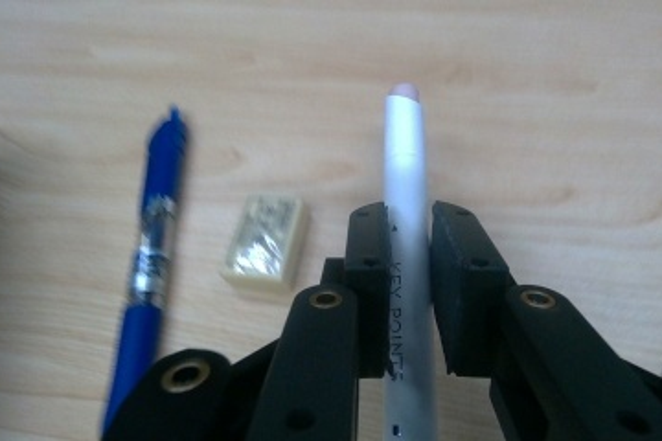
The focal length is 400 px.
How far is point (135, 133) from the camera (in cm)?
18.7
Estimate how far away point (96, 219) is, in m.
0.164
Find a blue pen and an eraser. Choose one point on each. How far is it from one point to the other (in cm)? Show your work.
Blue pen: at (138, 344), depth ≈ 12.6 cm
Eraser: at (262, 256), depth ≈ 13.5 cm
Difference in the image plane ≈ 4.6 cm
Depth difference = 13.5 − 12.6 = 0.9 cm
Total distance = √(difference in the image plane² + depth difference²) = √(4.6² + 0.9²) = 4.7 cm
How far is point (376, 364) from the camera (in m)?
0.080
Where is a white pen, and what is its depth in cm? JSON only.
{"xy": [409, 397], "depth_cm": 8.3}
